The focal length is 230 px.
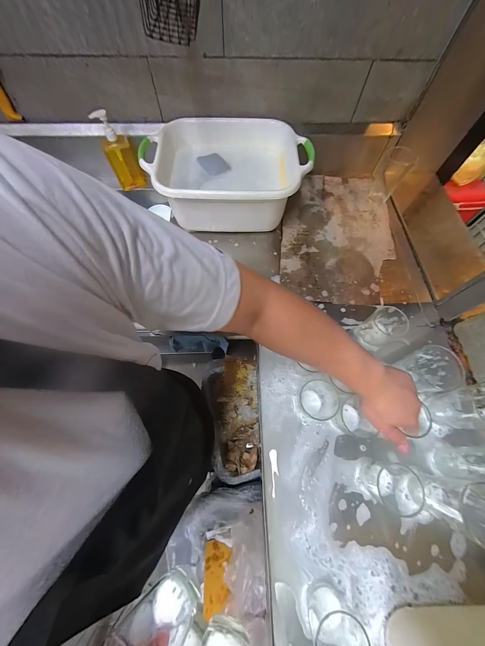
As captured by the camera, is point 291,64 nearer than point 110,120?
Yes

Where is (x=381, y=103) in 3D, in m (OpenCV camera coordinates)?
(0.431, -0.684, 0.712)

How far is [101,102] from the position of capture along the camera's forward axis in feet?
2.242

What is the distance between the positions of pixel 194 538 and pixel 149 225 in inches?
30.86

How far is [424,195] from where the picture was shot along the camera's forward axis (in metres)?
0.854

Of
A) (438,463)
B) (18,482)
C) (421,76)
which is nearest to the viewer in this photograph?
(18,482)

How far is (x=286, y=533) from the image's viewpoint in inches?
17.40

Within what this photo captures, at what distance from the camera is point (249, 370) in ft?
2.647

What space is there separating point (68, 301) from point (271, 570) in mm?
570

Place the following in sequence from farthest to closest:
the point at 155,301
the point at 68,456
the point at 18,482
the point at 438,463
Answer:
the point at 438,463, the point at 155,301, the point at 68,456, the point at 18,482

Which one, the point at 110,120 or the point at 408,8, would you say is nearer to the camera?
the point at 408,8

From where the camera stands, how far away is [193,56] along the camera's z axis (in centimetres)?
59.0

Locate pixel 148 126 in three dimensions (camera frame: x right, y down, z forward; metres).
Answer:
(-0.301, -0.631, 0.736)

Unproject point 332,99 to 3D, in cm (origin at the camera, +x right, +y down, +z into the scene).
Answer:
(26.4, -65.9, 67.5)

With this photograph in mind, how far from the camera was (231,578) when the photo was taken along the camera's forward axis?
567mm

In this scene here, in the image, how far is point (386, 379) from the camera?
34.9 centimetres

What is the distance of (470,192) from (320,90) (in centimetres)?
91.3

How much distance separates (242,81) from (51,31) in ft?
1.582

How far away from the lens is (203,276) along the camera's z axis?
219 millimetres

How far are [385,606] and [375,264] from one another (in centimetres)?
74.2

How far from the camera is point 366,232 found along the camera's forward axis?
745 millimetres

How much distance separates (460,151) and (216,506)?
1423 millimetres

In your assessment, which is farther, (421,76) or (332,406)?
(421,76)
